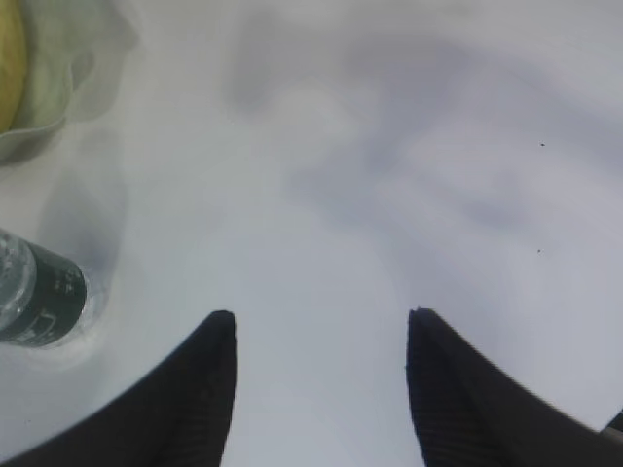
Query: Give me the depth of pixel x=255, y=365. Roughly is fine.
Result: 0.31 m.
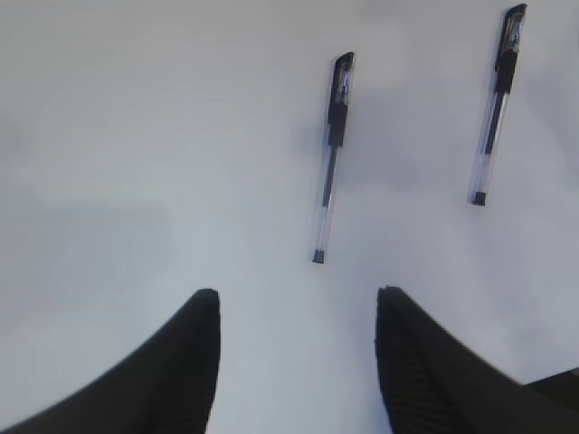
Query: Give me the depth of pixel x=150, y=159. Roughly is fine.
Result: 0.31 m.
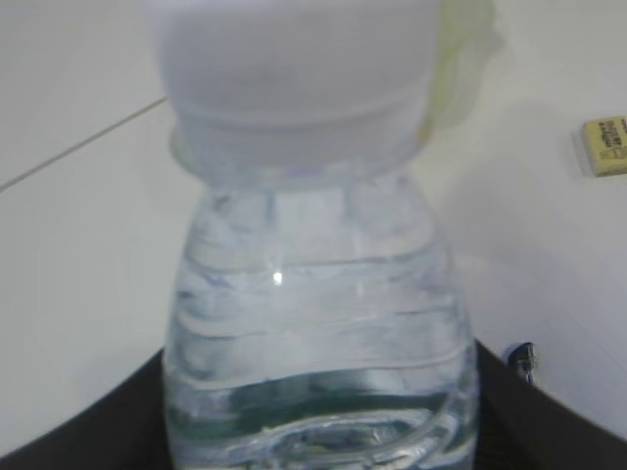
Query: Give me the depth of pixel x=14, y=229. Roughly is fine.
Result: 0.42 m.
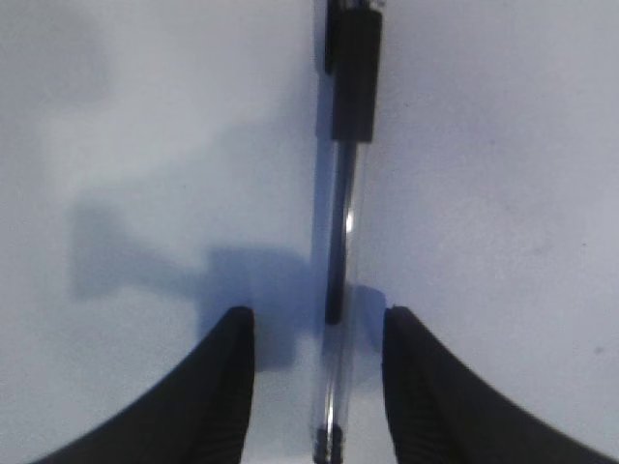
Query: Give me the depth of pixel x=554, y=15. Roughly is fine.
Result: 0.12 m.
